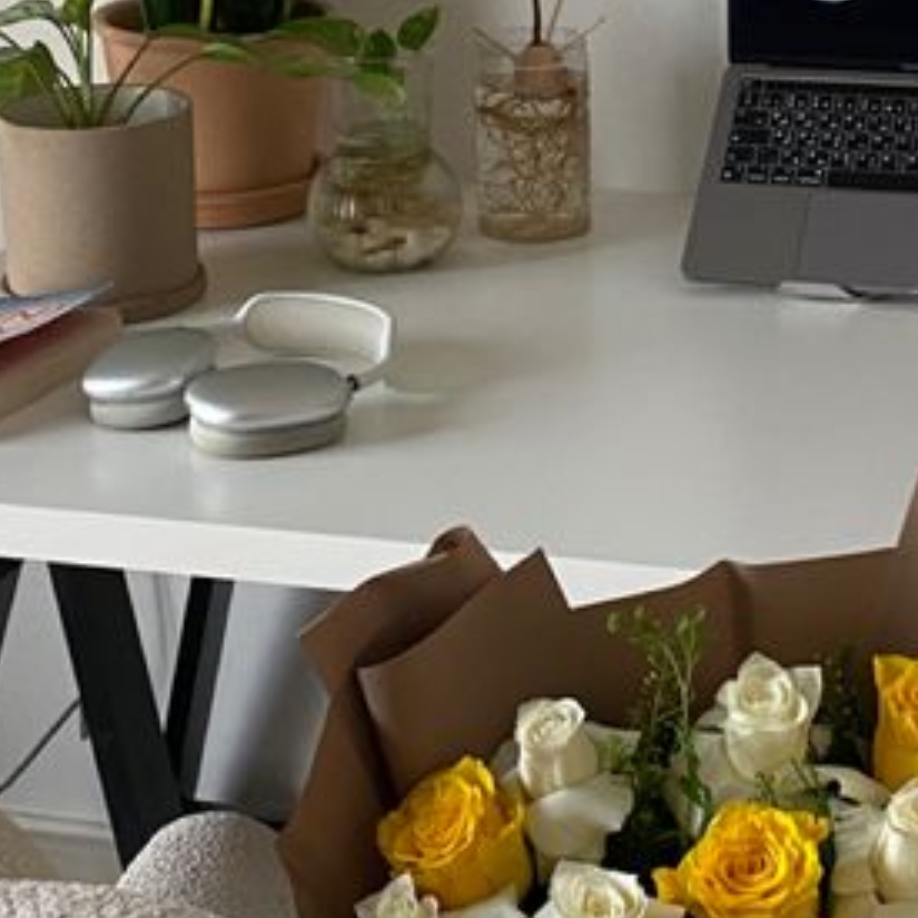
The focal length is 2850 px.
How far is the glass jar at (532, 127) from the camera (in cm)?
205.1
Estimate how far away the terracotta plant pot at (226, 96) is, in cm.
208.7
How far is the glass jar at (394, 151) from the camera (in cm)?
197.8
